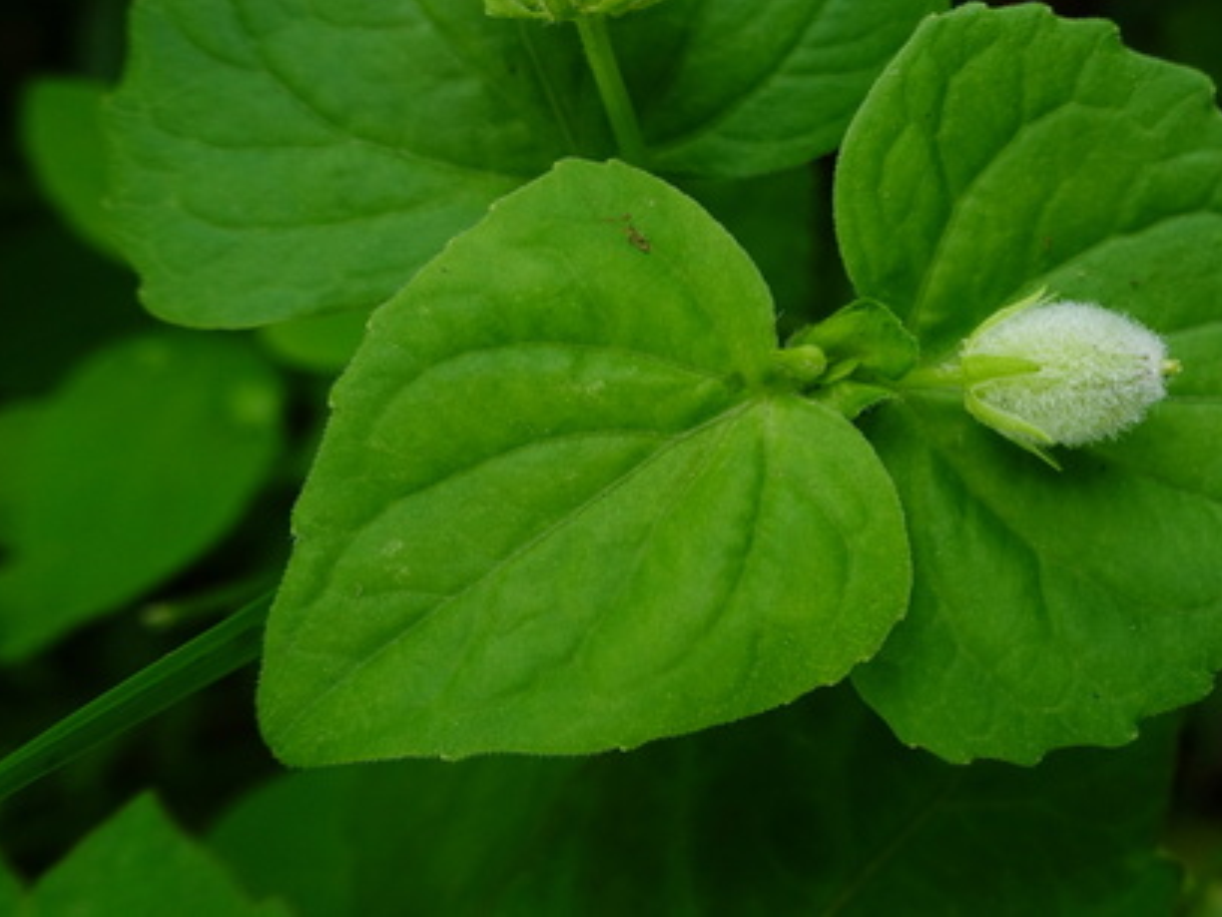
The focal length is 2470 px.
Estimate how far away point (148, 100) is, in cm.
9.8
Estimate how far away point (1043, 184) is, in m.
0.092
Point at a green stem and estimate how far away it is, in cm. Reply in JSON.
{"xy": [612, 88], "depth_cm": 9.4}
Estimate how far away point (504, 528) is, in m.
0.085
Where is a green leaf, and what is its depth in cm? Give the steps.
Position in the image: (1202, 468)
Edge pixels: (1040, 7), (1166, 708)
Size in pixels = sqrt((1166 - 1040)**2 + (708 - 7)**2) = 712 px
Actual size ~ 2.7 cm
Depth = focal length * actual size / size in pixels = 2470 * 2.7 / 712 = 9.4 cm
